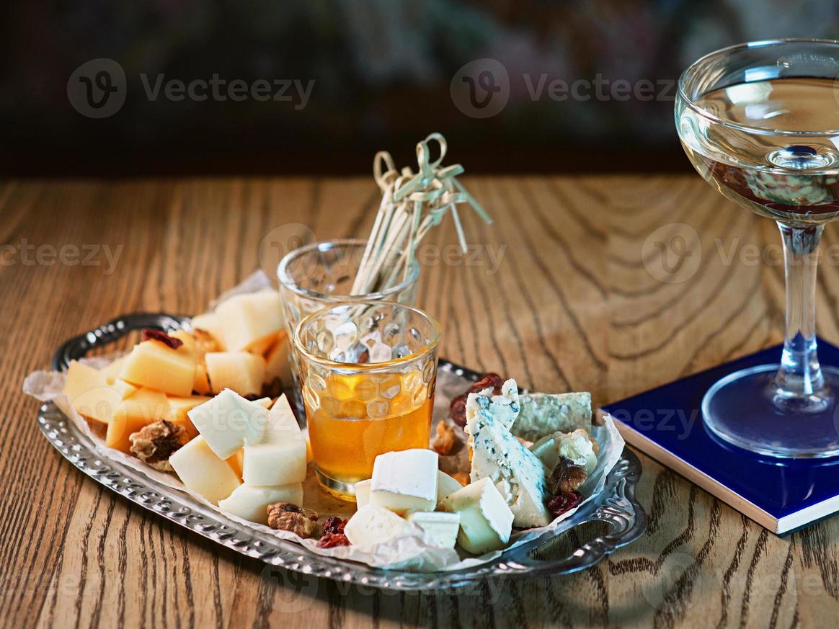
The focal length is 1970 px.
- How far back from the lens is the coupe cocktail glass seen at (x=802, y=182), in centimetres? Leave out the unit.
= 79.1
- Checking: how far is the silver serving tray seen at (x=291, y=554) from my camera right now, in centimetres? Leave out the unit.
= 75.7
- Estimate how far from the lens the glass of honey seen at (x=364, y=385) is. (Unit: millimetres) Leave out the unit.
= 796
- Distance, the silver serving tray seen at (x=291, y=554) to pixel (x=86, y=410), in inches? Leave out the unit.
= 5.7
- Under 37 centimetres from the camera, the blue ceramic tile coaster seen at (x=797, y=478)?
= no
